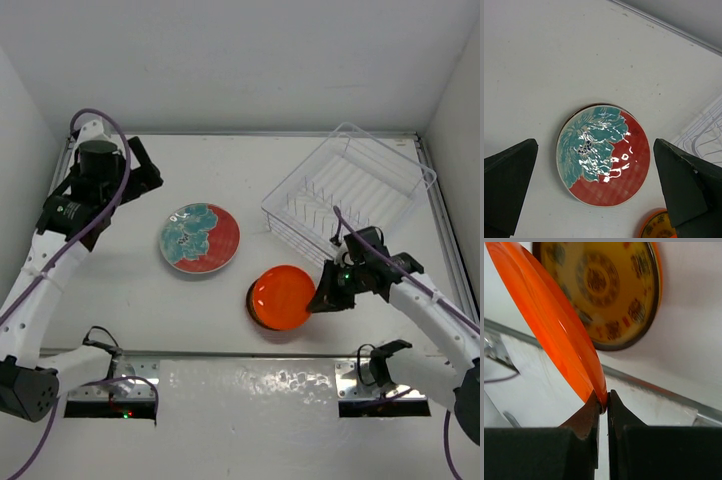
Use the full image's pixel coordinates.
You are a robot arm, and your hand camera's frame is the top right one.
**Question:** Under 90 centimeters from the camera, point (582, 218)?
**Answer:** yes

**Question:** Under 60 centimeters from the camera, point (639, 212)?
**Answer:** yes

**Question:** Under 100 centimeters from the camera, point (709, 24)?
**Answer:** yes

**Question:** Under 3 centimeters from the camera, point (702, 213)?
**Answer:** no

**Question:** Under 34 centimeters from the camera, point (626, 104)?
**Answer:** no

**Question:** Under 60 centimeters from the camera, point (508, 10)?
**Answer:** yes

